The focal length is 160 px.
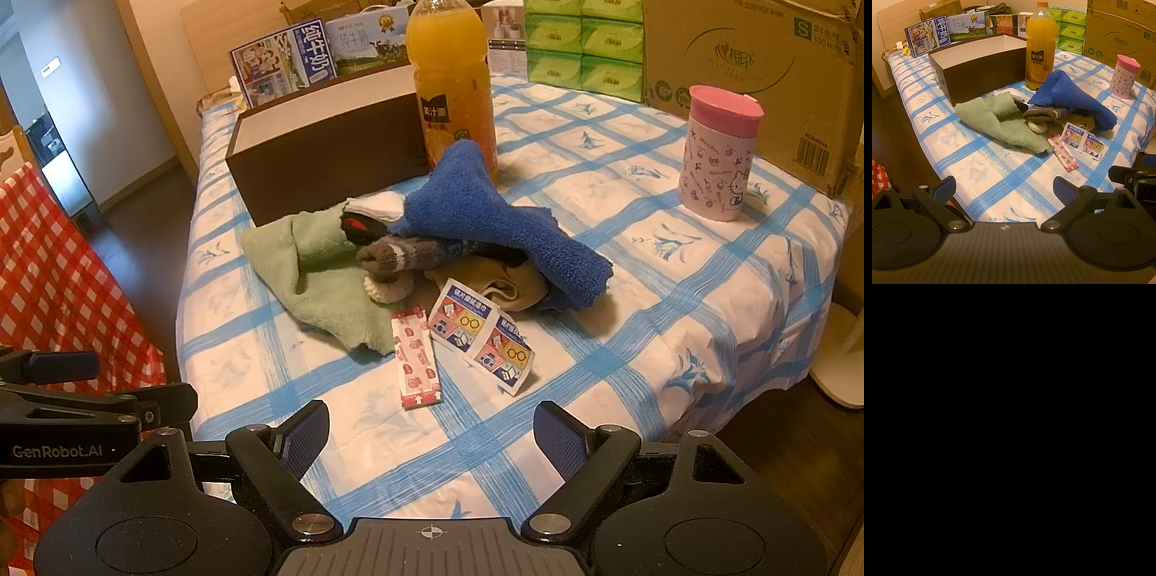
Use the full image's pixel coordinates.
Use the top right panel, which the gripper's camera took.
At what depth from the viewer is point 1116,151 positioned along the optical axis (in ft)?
1.067

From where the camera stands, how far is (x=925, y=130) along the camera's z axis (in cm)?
37.4

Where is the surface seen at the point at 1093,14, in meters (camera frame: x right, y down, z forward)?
(0.391, -0.597, 0.522)

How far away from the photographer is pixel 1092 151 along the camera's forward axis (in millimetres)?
323

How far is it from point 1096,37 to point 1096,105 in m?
0.574

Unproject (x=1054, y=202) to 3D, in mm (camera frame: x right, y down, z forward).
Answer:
(71, 105, 261)

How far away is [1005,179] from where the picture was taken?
0.292m

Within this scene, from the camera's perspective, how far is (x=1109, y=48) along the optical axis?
58.6 cm

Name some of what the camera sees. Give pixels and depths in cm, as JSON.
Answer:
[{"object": "brown box", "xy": [979, 70], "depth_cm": 40.5}]

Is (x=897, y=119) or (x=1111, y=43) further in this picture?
(x=897, y=119)

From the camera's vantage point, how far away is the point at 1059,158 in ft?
1.037

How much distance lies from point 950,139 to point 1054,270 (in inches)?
14.11

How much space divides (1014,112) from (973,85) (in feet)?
0.514

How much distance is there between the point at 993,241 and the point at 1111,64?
86.3cm

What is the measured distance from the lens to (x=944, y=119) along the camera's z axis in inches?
15.77

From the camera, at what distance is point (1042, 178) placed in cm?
29.3

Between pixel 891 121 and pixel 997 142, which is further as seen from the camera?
pixel 891 121

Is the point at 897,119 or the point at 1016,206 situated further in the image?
the point at 897,119
